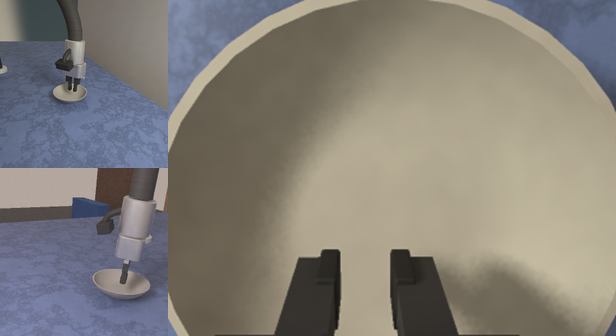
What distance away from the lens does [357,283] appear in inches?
5.78

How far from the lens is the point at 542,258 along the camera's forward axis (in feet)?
0.458

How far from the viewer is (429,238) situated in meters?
0.145

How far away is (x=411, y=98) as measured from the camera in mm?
133

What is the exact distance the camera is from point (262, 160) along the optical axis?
0.433 feet

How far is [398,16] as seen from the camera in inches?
4.39

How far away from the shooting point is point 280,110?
0.126 m

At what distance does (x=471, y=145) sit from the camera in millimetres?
139

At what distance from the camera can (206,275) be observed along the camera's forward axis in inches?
4.98
